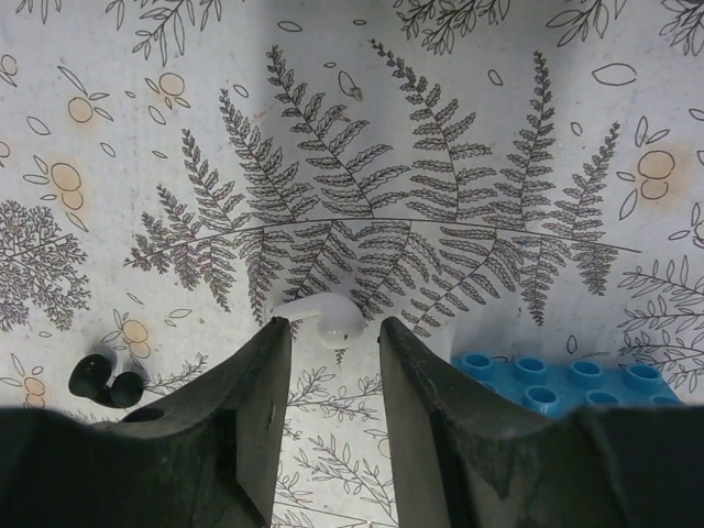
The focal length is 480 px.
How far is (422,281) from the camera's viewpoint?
0.497 ft

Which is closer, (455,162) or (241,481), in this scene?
(241,481)

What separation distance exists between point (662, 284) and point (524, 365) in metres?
0.046

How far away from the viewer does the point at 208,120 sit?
0.474 ft

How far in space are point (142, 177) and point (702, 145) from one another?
163 millimetres

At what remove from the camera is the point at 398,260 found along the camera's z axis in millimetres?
150

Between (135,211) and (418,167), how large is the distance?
0.312 ft

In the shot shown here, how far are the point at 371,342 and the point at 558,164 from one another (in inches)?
3.13

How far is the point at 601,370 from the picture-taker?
14.4 cm

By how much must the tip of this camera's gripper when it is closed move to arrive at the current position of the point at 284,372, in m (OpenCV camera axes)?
(-0.012, 0.009, -0.023)

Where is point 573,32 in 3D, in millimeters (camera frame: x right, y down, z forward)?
(56, -59, 122)

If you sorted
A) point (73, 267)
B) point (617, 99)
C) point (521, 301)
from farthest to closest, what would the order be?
1. point (73, 267)
2. point (521, 301)
3. point (617, 99)

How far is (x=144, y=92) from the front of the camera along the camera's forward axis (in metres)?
0.144

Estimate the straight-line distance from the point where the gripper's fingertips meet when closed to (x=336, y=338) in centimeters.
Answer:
1.3

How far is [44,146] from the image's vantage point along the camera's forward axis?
0.156 metres

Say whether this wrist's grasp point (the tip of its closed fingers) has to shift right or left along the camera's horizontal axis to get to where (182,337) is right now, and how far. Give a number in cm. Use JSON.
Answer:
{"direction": "left", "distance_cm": 5.7}

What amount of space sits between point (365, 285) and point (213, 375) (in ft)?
0.230

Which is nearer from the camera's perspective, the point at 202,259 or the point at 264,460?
the point at 264,460

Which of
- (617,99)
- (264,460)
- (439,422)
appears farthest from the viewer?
(617,99)

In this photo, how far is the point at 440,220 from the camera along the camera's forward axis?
0.144m

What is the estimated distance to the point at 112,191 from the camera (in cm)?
15.8

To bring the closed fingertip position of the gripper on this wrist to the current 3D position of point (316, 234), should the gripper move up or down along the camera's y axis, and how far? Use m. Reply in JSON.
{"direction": "up", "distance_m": 0.029}

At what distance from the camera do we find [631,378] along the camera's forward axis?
140 mm

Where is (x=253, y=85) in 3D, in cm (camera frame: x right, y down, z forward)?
(-2.9, -5.2, 13.9)

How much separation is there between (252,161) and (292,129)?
1.6 cm

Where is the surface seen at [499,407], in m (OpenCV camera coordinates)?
(0.024, 0.024, 0.078)

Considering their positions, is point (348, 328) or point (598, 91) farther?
point (348, 328)
